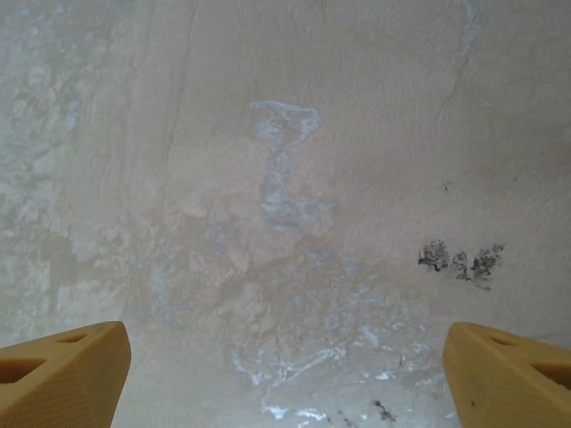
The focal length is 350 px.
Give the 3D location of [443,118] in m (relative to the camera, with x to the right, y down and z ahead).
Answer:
(0.063, -0.037, 0.138)

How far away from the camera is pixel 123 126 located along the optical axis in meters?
0.174

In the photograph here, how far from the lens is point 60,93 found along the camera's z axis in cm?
18.1

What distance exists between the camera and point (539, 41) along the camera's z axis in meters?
0.128

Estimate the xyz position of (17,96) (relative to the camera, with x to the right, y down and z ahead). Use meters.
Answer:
(-0.144, -0.062, 0.188)

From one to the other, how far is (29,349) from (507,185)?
0.519ft

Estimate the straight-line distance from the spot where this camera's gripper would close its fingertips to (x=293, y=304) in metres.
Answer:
0.066

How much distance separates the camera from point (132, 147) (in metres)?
0.173

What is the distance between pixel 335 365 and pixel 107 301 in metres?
0.121

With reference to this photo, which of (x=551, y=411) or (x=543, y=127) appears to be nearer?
(x=551, y=411)

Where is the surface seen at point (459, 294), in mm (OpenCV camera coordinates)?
(71, 34, 142)

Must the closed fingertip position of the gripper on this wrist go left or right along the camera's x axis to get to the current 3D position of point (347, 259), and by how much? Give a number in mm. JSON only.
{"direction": "right", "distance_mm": 27}

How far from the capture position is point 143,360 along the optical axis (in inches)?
7.15

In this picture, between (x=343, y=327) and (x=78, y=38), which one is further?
(x=78, y=38)

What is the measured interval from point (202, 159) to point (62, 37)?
10.0 centimetres

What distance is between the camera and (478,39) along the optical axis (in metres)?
0.133

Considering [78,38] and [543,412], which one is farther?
[78,38]

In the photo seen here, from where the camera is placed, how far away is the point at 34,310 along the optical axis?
0.197 m

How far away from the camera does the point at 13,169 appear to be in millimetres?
193

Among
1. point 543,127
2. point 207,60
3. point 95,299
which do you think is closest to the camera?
point 543,127

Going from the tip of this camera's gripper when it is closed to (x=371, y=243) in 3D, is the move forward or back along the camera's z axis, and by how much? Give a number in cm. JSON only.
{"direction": "forward", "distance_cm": 5.5}

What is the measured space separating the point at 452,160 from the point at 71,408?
14.3cm

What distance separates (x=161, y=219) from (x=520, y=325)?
0.163m

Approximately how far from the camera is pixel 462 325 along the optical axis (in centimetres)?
8.6

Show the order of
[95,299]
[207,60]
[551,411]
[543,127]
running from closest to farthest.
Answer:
[551,411], [543,127], [207,60], [95,299]

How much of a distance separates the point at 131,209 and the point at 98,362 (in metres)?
0.107

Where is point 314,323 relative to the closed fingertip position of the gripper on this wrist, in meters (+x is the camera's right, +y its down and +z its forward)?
(0.013, 0.016, 0.064)
